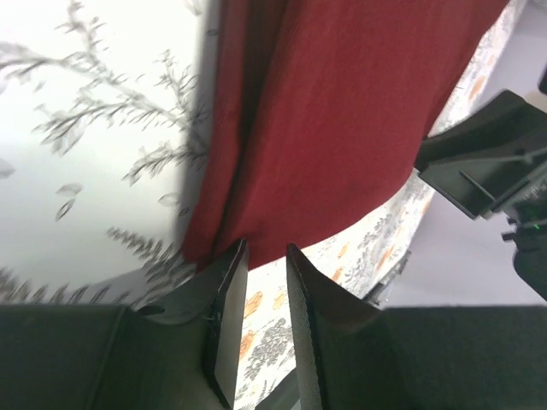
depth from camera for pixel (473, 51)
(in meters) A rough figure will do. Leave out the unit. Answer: 0.25
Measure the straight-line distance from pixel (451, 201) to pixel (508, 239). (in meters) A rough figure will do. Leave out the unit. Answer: 0.13
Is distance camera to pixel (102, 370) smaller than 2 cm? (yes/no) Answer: no
